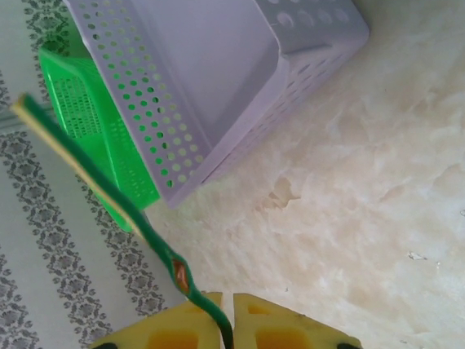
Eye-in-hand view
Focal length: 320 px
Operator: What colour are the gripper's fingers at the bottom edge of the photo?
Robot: Yellow
Operator: Along the tool's pointing axis, how far past the tip is the purple basket at (210, 77)? (Unit: centimeters)
Robot: 28.8
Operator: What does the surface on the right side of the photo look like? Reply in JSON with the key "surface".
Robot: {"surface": "cream or pale beige with a mottled, marble-like look"}
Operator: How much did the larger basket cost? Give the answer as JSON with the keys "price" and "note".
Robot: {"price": null, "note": "The photo doesn't show what the basket cost, so I can't tell."}
Operator: Gripper aimed at the purple basket at (210, 77), within 2 centimeters? Yes or no?
Robot: No.
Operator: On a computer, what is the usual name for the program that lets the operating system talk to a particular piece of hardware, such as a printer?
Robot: A device driver
